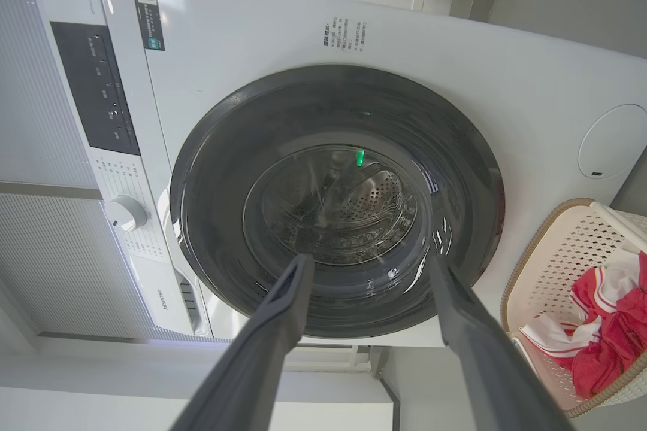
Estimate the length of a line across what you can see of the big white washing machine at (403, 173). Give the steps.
Actual size ≈ 76.6 cm
Endpoints: (92, 164), (623, 181)
Size in pixels = √((623 − 92)² + (181 − 164)²) = 531 px
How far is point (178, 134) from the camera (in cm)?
37.2
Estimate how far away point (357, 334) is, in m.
0.54
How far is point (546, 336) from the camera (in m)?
0.45
